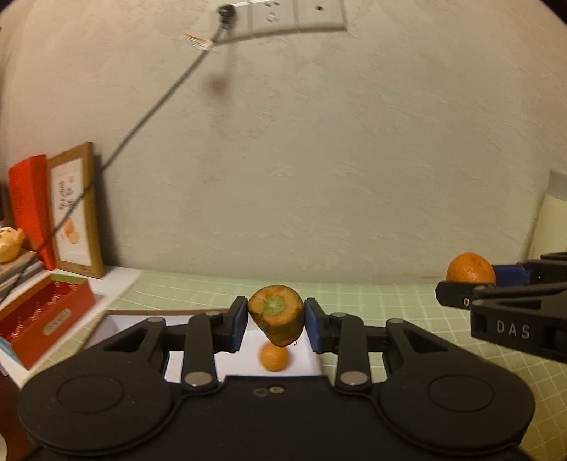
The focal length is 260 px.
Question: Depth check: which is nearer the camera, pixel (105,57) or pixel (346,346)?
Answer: pixel (346,346)

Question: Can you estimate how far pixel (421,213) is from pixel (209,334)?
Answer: 0.481 meters

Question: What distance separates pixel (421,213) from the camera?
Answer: 0.454 meters

